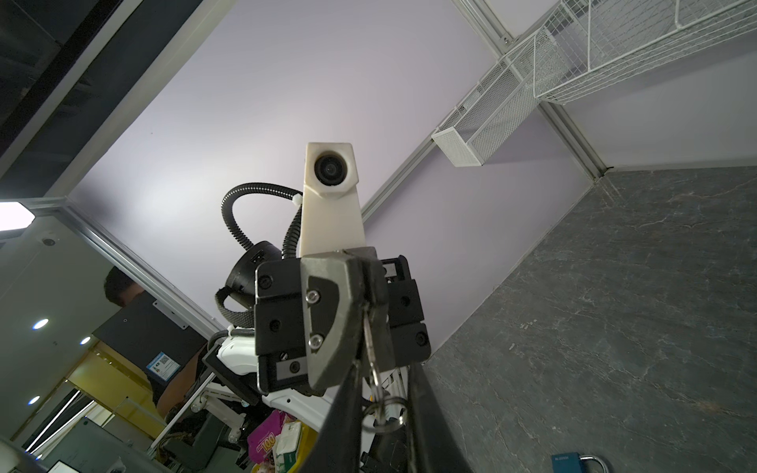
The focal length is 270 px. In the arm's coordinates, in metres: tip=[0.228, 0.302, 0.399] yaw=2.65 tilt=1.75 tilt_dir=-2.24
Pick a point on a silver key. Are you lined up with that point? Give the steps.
Silver key: pixel (370, 333)
Where the gripper would land if lowered vertically: below the picture
Gap right in the picture ≈ 0.007 m
Gap up in the picture ≈ 0.006 m
Picture right, in the arm's axes = (cos(yaw), sin(yaw)) = (cos(2.65), sin(2.65)) = (-0.882, 0.472)
Picture up, in the arm's axes = (-sin(yaw), cos(yaw)) = (-0.472, -0.882)
Move = gap right · picture right + gap up · picture up = 0.007 · (-0.882, 0.472) + 0.006 · (-0.472, -0.882) = (-0.009, -0.002) m
Goal = tip + move = (0.228, 0.302) + (-0.009, -0.002) = (0.219, 0.300) m
Length of the move = √((-0.009)² + (-0.002)²) = 0.009 m
Lined up (within 0.02 m)? 0.009 < 0.02, so yes
